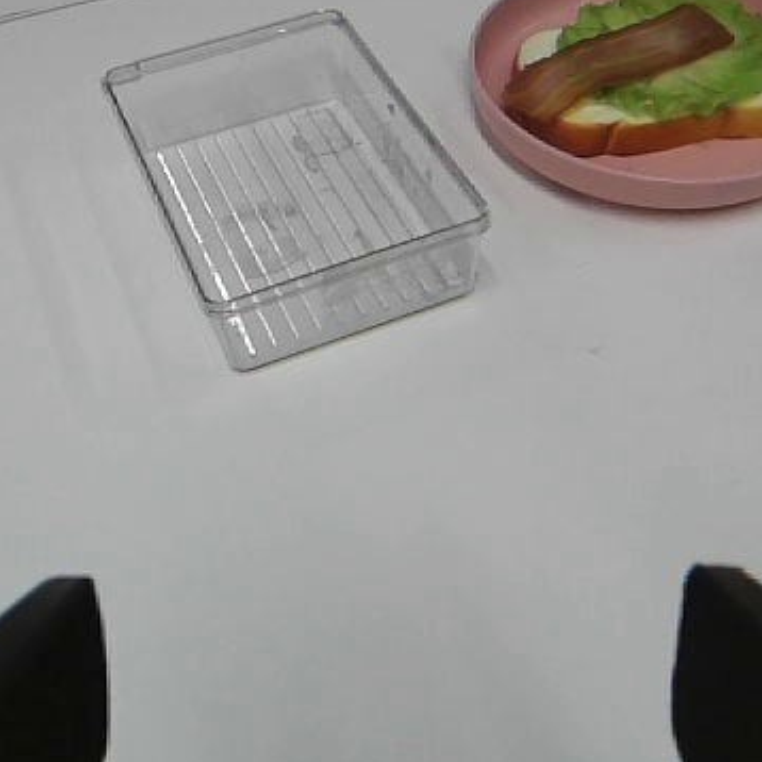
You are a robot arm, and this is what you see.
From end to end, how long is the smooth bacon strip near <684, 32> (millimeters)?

125 millimeters

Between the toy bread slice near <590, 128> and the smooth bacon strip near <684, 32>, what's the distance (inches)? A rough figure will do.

3 inches

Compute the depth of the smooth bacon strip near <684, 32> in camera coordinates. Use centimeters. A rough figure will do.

56 centimeters

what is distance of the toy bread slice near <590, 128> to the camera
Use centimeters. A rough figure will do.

54 centimeters

